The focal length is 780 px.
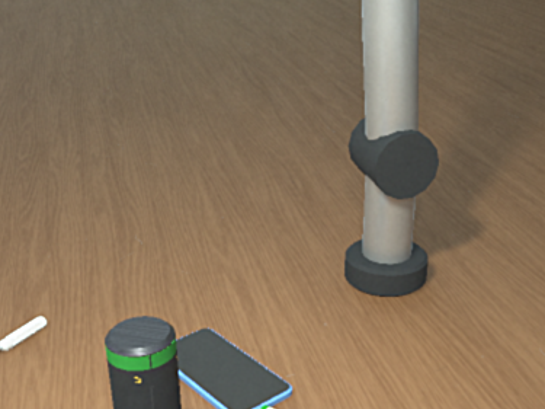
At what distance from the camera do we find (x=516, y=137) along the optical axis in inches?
56.05

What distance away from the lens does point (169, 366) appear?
1.941ft

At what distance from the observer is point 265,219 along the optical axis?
3.621 feet

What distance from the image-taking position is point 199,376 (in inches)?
29.58

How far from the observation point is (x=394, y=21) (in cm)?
78.6

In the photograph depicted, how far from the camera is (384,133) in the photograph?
83.8 centimetres

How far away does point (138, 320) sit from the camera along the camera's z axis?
610 mm

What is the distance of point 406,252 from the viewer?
2.964ft

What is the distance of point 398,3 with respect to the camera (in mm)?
779
